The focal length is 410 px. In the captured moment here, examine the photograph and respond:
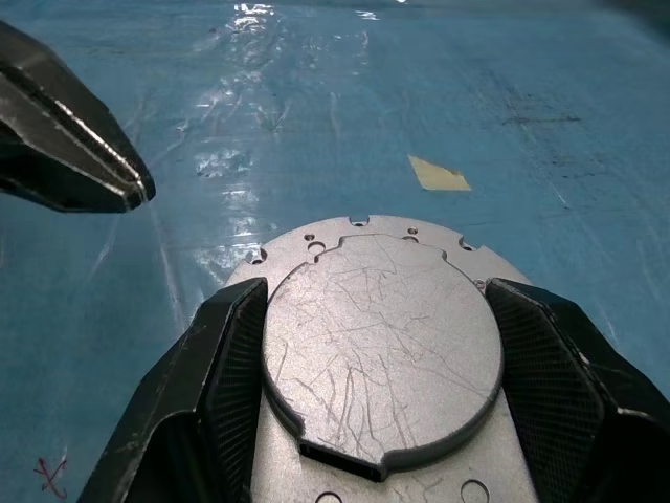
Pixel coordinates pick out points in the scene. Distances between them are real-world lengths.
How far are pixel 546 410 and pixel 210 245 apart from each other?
134 mm

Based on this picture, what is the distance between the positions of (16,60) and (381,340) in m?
0.092

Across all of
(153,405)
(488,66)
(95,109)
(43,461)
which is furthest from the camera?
(488,66)

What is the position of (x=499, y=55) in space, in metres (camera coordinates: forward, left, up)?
(0.321, -0.131, 0.153)

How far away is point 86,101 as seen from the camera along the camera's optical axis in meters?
0.088

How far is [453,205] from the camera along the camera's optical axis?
0.200 meters

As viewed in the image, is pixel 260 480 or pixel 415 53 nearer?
pixel 260 480

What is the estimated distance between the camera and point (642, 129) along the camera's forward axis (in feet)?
0.863

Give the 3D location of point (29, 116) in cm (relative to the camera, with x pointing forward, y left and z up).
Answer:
(7.6, 5.6, 2.5)

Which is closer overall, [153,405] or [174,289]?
[153,405]

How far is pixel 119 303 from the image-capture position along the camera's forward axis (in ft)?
0.491

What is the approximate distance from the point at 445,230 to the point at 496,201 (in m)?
0.100

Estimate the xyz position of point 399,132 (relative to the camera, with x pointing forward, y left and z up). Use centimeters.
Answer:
(23.9, -3.9, 6.8)

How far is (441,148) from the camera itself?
0.232m

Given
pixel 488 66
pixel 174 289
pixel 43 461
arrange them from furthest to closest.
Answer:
pixel 488 66
pixel 174 289
pixel 43 461

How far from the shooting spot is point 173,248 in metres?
0.168

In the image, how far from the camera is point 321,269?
0.102 m

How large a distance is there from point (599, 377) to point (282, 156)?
0.590 feet

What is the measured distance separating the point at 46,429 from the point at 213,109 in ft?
0.593

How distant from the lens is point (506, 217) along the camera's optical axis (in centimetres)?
19.8

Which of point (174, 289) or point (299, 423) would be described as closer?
point (299, 423)

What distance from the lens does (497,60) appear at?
313 mm

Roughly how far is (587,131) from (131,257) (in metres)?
0.267
